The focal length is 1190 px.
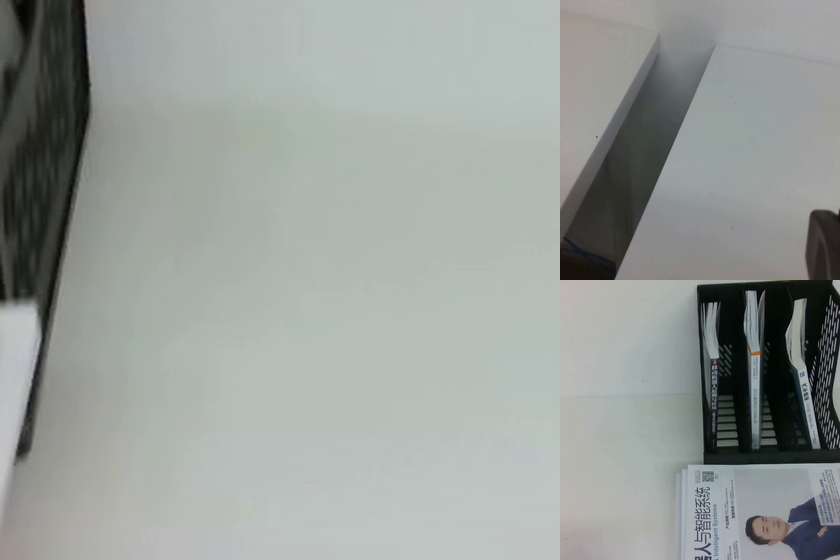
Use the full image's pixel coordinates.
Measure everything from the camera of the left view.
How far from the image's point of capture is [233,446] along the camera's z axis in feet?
1.286

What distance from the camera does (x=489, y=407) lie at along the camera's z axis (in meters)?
0.412

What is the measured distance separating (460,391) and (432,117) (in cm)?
20.5

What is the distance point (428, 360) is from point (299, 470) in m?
0.077

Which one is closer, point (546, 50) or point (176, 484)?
point (176, 484)

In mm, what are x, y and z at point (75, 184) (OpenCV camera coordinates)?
(-86, -40, 513)

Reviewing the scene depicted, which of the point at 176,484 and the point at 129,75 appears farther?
the point at 129,75

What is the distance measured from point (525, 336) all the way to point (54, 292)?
0.581 ft

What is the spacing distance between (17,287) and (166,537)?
0.286 ft

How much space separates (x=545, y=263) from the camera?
1.600 ft

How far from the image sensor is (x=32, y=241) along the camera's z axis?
394 mm

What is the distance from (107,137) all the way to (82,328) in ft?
0.460

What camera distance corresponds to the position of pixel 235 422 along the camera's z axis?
401mm

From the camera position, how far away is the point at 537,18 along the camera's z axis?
0.567 m

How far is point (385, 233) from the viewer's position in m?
0.500

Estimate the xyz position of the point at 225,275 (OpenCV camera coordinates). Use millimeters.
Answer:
(-21, -2, 472)

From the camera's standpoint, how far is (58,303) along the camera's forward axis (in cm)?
45.2

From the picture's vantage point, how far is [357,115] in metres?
0.583

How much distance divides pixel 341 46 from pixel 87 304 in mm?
198

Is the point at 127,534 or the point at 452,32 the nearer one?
the point at 127,534

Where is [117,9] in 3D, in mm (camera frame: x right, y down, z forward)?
(-74, -124, 558)
